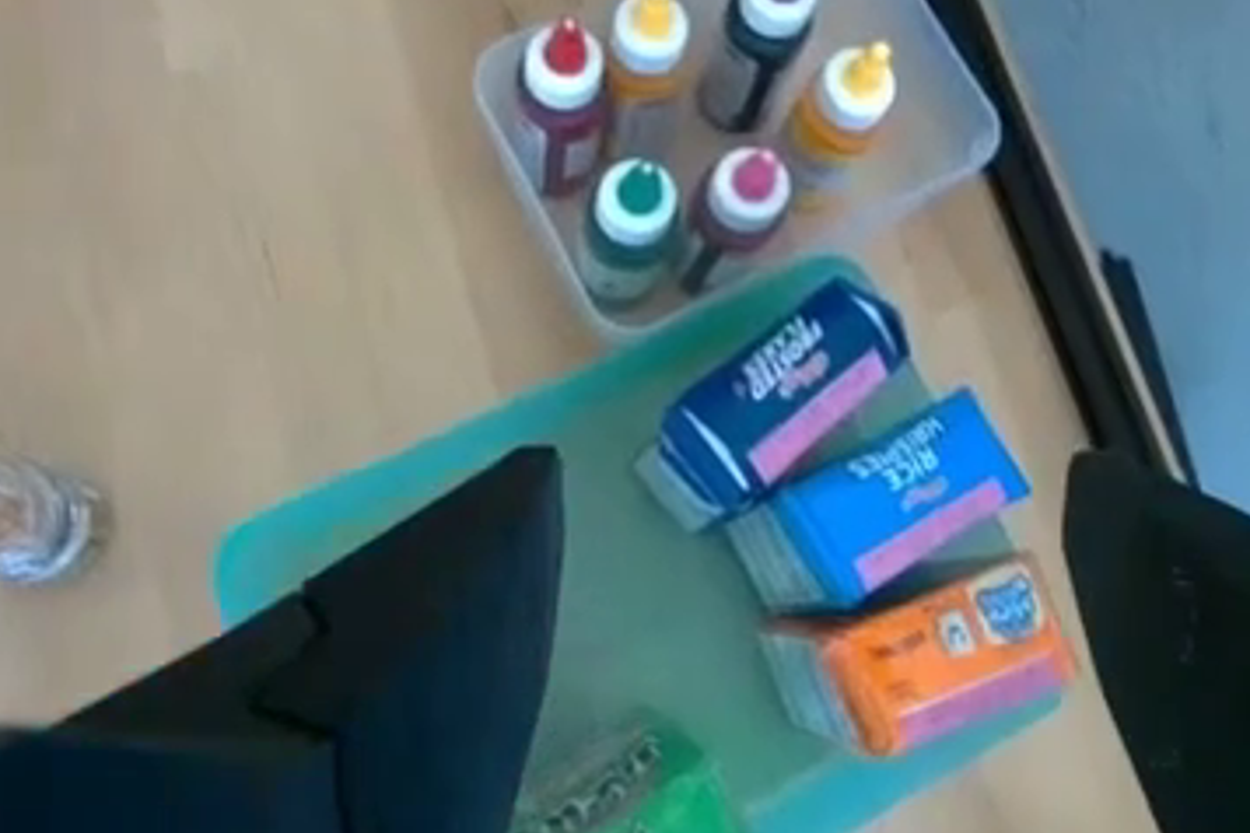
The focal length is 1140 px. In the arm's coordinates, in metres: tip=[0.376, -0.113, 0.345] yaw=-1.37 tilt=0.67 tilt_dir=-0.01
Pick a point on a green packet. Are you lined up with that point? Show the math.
Green packet: pixel (621, 824)
Spot straight below the gripper: (599, 615)
Error right in the picture ~ 0.001 m
Error up in the picture ~ -0.060 m
Picture right, in the arm's axes = (cos(yaw), sin(yaw)) = (cos(-1.37), sin(-1.37)) = (0.199, -0.980)
Picture up, in the arm's axes = (-sin(yaw), cos(yaw)) = (0.980, 0.199)
Move = error right * picture right + error up * picture up = 0.001 * (0.199, -0.980) + (-0.060) * (0.980, 0.199) = (-0.059, -0.013) m
New position = tip + move = (0.376, -0.113) + (-0.059, -0.013) = (0.317, -0.126) m
Length of the move = sqrt((-0.059)**2 + (-0.013)**2) = 0.060 m
Lined up (within 0.02 m)? 0.060 >= 0.02, so no
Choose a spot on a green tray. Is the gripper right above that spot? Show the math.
Green tray: pixel (614, 551)
Spot straight below the gripper: (599, 615)
Error right in the picture ~ 0.005 m
Error up in the picture ~ 0.024 m
Picture right, in the arm's axes = (cos(yaw), sin(yaw)) = (cos(-1.37), sin(-1.37)) = (0.199, -0.980)
Picture up, in the arm's axes = (-sin(yaw), cos(yaw)) = (0.980, 0.199)
Move = error right * picture right + error up * picture up = 0.005 * (0.199, -0.980) + 0.024 * (0.980, 0.199) = (0.025, 0.000) m
New position = tip + move = (0.376, -0.113) + (0.025, 0.000) = (0.401, -0.113) m
Length of the move = sqrt(0.025**2 + 0.000**2) = 0.025 m
Lined up (within 0.02 m)? 0.025 >= 0.02, so no
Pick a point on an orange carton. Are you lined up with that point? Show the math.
Orange carton: pixel (929, 649)
Spot straight below the gripper: (599, 615)
Error right in the picture ~ 0.091 m
Error up in the picture ~ -0.013 m
Picture right, in the arm's axes = (cos(yaw), sin(yaw)) = (cos(-1.37), sin(-1.37)) = (0.199, -0.980)
Picture up, in the arm's axes = (-sin(yaw), cos(yaw)) = (0.980, 0.199)
Move = error right * picture right + error up * picture up = 0.091 * (0.199, -0.980) + (-0.013) * (0.980, 0.199) = (0.005, -0.092) m
New position = tip + move = (0.376, -0.113) + (0.005, -0.092) = (0.381, -0.205) m
Length of the move = sqrt(0.005**2 + (-0.092)**2) = 0.092 m
Lined up (within 0.02 m)? 0.092 >= 0.02, so no
